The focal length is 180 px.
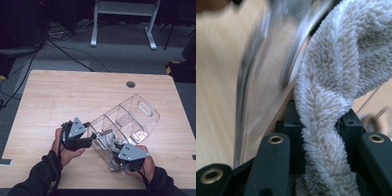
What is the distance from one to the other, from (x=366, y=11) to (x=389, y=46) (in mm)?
20

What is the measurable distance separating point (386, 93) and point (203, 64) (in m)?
0.28

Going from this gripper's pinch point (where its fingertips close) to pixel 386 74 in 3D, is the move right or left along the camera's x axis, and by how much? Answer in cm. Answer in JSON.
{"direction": "right", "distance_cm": 3.3}

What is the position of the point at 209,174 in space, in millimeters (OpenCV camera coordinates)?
(-27, 24, 58)

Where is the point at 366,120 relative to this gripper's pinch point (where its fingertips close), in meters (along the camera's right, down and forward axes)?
(0.085, 0.024, 0.125)

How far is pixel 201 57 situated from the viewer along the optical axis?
23.2cm

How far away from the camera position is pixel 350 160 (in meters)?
0.08

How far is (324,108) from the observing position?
0.253 feet

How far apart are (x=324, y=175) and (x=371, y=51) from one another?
2.35 inches

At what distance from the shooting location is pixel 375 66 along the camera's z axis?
85 millimetres

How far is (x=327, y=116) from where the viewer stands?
0.08 m

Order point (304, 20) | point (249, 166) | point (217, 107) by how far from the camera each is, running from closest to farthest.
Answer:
point (249, 166) → point (304, 20) → point (217, 107)

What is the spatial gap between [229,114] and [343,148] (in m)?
0.14

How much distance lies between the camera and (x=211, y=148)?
16.1cm

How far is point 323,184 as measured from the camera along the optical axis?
7.4 cm

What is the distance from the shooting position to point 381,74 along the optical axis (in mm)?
87

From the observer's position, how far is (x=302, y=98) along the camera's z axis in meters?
0.08

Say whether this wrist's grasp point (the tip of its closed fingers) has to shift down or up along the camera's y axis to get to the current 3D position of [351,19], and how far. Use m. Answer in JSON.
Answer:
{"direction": "up", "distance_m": 0.039}

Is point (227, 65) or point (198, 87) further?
point (227, 65)

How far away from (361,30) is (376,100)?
0.731 ft

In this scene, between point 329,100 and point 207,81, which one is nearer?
point 329,100

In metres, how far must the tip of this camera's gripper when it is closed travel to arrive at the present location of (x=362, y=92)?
0.03

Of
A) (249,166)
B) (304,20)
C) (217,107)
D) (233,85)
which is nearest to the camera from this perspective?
(249,166)

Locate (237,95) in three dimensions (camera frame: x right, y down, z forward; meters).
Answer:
(-0.065, -0.003, 0.208)

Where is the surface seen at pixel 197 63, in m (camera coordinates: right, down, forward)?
(-0.119, -0.043, 0.223)

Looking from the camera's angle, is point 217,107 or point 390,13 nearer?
point 390,13

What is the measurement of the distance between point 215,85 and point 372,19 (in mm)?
184
